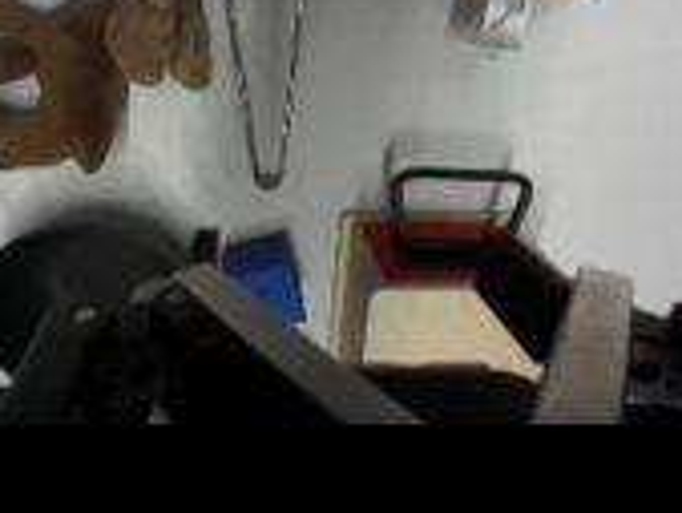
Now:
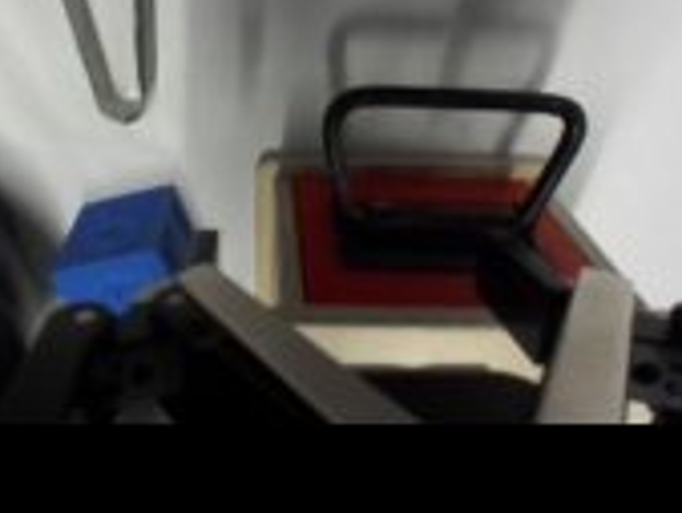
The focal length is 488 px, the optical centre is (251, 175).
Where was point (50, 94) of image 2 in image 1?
[219, 175]
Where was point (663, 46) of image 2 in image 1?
[574, 148]
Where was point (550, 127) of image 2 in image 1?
[514, 192]
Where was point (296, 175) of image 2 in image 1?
[366, 223]
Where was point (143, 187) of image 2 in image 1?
[265, 233]
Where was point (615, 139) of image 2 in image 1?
[556, 201]
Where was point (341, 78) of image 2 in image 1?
[392, 165]
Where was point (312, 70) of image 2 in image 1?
[376, 161]
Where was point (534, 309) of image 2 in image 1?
on the gripper
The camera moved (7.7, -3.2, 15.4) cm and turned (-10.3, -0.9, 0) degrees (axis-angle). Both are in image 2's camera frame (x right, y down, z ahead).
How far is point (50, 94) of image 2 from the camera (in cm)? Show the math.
In image 1: (219, 175)
Lens distortion: small
Corrected for the turn = (219, 175) rotated by (10.3, 0.9, 0) degrees = (226, 86)
Shift in x = 226 - 50 = 176 px
Pixels from centre = 226 - 251 = -25 px
Depth = (focal length * move right - pixels from centre * move ahead) / shift = (488 * 7.7 - (-25) * 15.4) / 176 = (3757.6 - (-385)) / 176 = 4142.6 / 176 = 23.5 cm
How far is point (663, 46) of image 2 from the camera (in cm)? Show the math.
In image 1: (574, 148)
Lens distortion: small
Corrected for the turn = (574, 148) rotated by (10.3, 0.9, 0) degrees = (594, 57)
Shift in x = 594 - 663 = -69 px
Pixels from centre = 594 - 251 = 343 px
Depth = (focal length * move right - pixels from centre * move ahead) / shift = (488 * 7.7 - 343 * 15.4) / (-69) = (3757.6 - 5282.2) / (-69) = -1524.6 / (-69) = 22.1 cm
